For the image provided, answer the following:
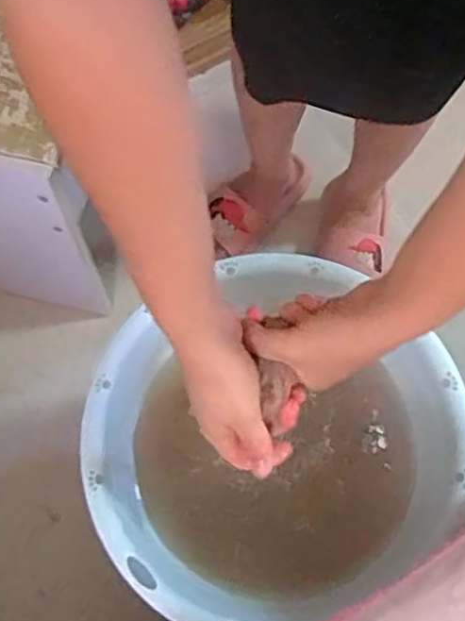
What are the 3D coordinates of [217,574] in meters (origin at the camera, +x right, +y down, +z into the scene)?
(-0.013, 0.220, 0.580)

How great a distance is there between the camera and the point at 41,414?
3.080 ft

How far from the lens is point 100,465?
0.55 m

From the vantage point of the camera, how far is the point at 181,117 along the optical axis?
0.37 metres

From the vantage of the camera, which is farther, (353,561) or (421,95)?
(421,95)

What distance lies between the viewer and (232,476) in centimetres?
60.6

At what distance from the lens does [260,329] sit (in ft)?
1.55

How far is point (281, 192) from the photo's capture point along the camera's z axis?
37.75 inches

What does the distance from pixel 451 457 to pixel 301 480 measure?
0.13 meters

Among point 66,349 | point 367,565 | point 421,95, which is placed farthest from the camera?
point 66,349

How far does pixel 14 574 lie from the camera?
2.864 feet

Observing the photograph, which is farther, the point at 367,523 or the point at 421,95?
the point at 421,95

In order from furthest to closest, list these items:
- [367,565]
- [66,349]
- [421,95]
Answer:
[66,349]
[421,95]
[367,565]

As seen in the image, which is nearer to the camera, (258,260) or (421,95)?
(258,260)

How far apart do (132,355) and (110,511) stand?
5.14 inches

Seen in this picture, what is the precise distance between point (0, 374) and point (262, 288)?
1.642 feet

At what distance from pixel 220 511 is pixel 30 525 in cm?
41.0

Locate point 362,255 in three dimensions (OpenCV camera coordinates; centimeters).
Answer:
(18.1, -7.9, 93.6)

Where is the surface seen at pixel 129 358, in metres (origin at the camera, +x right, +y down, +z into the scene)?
(-0.089, 0.040, 0.585)

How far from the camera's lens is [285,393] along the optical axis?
469 millimetres

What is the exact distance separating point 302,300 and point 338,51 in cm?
31.4

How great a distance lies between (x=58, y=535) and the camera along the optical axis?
35.57 inches

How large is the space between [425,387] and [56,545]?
56.3 centimetres
